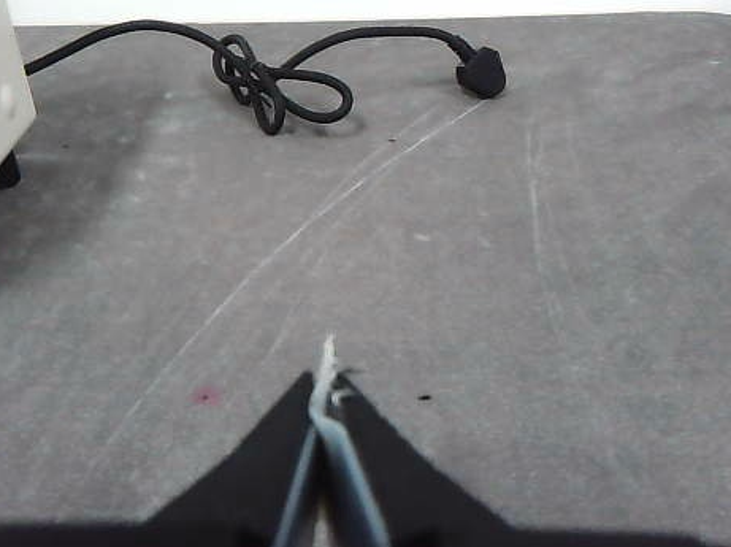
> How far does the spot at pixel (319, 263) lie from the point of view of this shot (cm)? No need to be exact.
36
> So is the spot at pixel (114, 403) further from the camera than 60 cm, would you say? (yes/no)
no
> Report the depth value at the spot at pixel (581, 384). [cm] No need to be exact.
30
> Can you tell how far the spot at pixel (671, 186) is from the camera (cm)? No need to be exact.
43
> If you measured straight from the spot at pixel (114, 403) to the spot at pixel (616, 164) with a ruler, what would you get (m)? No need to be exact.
0.33
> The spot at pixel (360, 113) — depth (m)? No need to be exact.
0.52
